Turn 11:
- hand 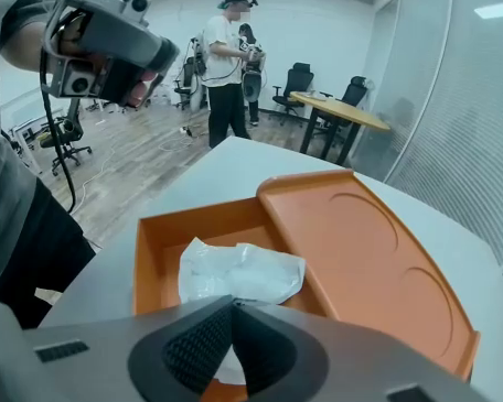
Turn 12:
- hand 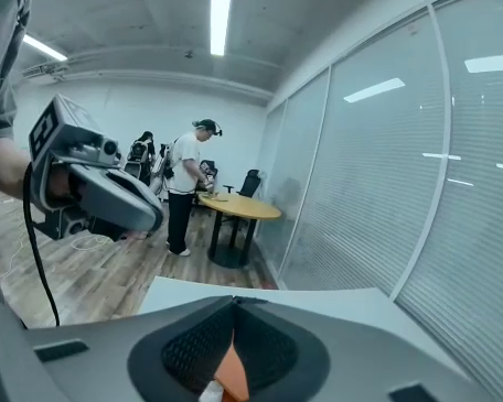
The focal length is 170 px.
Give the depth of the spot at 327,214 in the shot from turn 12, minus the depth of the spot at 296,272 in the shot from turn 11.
112.3 centimeters.
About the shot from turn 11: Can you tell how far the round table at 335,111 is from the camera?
111.2 centimeters.
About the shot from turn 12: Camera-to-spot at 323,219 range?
128.4 centimeters.
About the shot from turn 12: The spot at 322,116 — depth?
146.3 centimeters.
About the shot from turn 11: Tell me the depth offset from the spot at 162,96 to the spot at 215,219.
-347.8 centimeters.
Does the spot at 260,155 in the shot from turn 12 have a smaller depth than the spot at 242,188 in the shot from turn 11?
No.
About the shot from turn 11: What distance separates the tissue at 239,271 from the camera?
12.0 centimeters.
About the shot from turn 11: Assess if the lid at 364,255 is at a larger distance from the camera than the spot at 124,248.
No.
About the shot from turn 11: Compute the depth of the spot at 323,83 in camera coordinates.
266.5 centimeters.
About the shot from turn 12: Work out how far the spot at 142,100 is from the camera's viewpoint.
294.0 centimeters.
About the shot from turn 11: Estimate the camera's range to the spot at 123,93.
12.2 centimeters.
